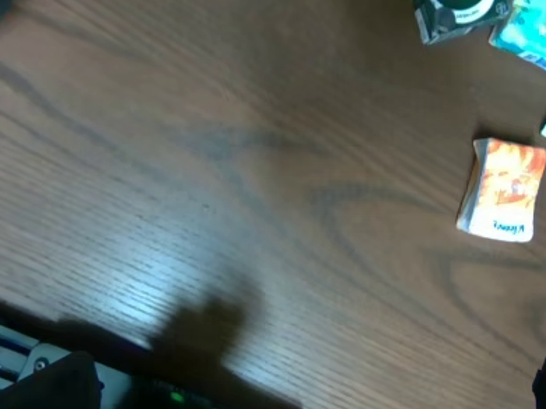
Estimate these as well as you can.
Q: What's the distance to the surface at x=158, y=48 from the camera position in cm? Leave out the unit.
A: 33.6
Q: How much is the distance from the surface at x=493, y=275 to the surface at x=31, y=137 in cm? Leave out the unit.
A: 36.6
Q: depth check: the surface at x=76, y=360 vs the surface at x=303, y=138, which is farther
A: surface at x=303, y=138
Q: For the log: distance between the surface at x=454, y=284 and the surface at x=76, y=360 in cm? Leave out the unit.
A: 32.5
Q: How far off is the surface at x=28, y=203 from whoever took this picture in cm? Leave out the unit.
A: 33.5
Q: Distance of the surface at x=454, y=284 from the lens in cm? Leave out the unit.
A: 35.5
